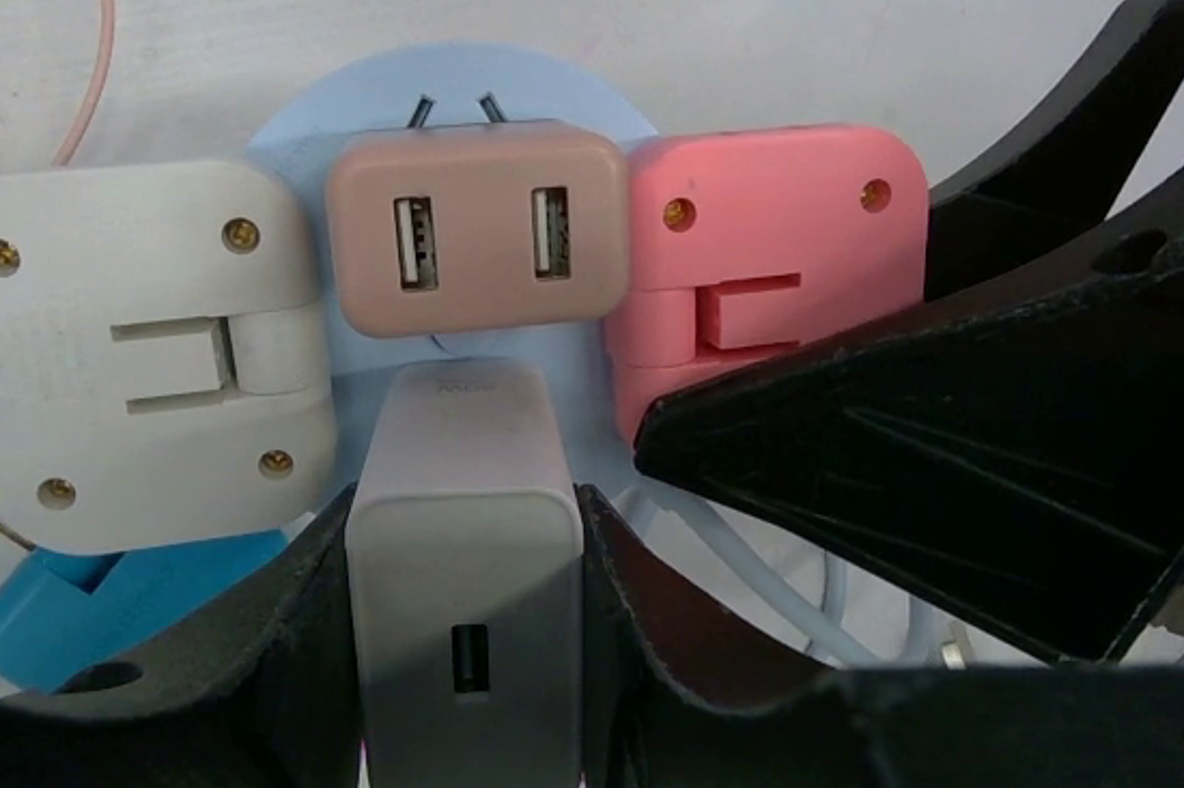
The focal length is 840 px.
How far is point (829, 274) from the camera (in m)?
0.149
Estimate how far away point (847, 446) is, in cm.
14.0
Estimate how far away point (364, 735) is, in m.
0.114
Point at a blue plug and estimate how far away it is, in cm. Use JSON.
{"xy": [65, 614], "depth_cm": 20.1}
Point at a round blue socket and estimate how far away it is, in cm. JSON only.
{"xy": [371, 93], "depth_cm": 15.9}
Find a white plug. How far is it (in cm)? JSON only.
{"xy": [132, 308], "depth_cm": 13.5}
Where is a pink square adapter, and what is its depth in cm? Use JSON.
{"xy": [778, 237], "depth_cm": 14.6}
